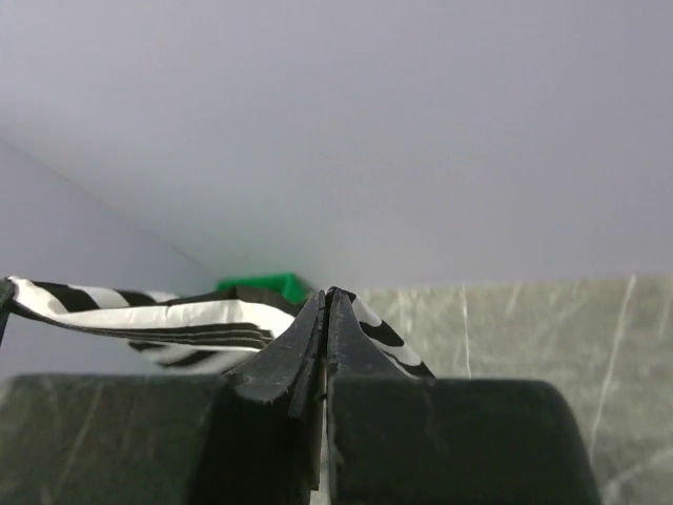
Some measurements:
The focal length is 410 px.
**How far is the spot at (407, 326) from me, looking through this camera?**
0.724 m

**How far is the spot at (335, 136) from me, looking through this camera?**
0.489 m

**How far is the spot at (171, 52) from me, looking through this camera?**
0.440 m

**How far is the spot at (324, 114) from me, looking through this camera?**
0.463 m

